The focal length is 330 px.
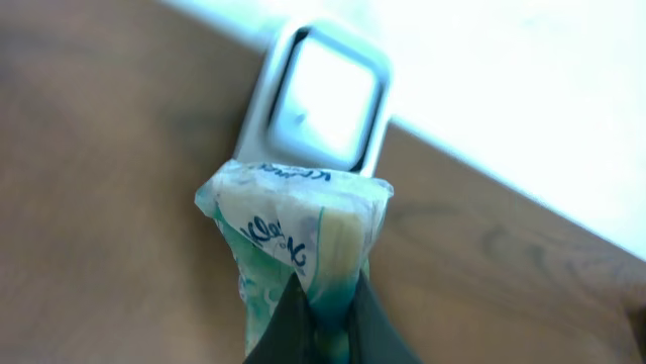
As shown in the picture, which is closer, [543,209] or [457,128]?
[457,128]

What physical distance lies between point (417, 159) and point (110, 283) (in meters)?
0.289

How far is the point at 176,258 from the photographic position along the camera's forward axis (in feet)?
0.677

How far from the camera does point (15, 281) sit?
16.7 cm

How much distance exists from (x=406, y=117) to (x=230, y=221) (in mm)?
293

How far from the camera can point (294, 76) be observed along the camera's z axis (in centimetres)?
19.6

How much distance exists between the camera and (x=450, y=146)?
1.234ft

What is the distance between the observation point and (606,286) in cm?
45.7

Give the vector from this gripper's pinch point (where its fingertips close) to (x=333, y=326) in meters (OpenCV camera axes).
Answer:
(0.004, 0.001, -0.015)

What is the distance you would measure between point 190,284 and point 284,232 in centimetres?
14.7

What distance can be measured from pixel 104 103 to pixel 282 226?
7.65 inches

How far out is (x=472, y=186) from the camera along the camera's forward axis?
0.380 metres

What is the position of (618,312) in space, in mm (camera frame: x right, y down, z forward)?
(413, 183, 450)

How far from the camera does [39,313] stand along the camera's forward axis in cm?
16.8

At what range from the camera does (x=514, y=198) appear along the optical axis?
0.414 meters

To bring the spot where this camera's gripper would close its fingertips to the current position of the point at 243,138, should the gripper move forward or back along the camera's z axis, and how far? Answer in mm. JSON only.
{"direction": "forward", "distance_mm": 94}

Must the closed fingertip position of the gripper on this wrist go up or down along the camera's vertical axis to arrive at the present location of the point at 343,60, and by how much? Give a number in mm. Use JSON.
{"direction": "up", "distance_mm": 111}

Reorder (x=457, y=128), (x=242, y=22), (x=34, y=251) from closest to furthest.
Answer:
(x=34, y=251)
(x=242, y=22)
(x=457, y=128)

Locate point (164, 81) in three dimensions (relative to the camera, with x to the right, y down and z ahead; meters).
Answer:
(-0.115, -0.073, 0.240)

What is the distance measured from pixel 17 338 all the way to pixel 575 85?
1.349ft

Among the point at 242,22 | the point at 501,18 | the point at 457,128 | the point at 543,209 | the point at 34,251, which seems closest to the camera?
the point at 34,251

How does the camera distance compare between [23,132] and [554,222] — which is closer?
[23,132]

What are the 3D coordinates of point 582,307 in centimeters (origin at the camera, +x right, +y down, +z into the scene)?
(33.4, 16.2, 41.2)

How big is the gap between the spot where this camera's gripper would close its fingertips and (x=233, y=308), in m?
0.140

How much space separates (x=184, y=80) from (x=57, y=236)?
5.25 inches

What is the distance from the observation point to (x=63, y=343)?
0.168 m

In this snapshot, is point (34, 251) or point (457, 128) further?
point (457, 128)
